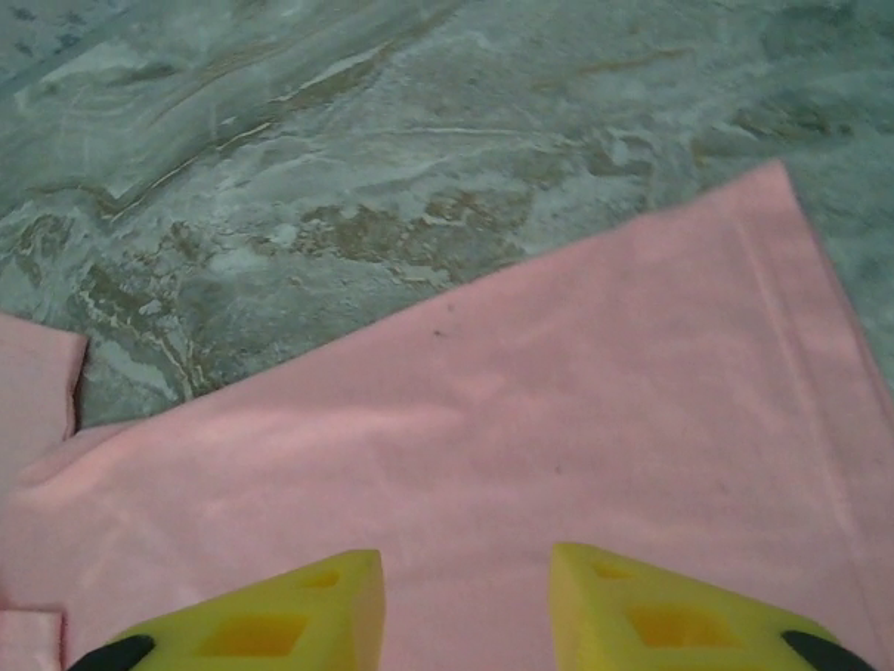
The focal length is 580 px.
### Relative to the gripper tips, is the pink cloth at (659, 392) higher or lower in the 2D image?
higher

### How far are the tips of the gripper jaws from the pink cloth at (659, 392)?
about 14.0 centimeters

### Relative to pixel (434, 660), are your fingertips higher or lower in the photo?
higher

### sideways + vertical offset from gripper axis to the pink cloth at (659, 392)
right by 7.3 centimeters and down by 3.1 centimeters

